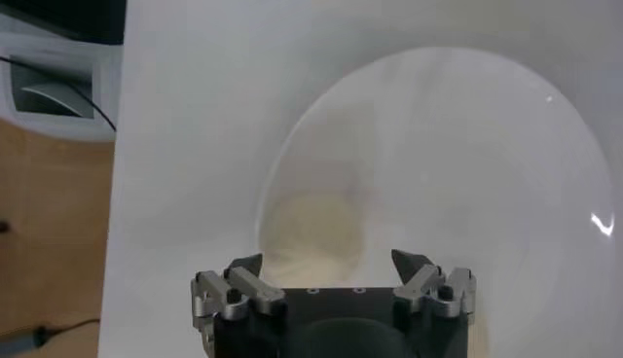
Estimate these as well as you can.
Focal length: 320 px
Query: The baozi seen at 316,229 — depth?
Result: about 10.3 inches
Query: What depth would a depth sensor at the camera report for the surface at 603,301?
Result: about 12.3 inches
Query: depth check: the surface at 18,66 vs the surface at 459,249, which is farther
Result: the surface at 18,66
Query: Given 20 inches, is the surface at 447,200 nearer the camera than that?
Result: yep
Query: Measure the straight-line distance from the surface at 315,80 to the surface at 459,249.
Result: about 7.8 inches
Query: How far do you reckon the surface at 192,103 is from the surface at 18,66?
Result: about 28.4 inches
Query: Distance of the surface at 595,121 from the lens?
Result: about 11.7 inches
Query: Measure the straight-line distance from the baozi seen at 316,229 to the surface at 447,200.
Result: about 4.8 inches
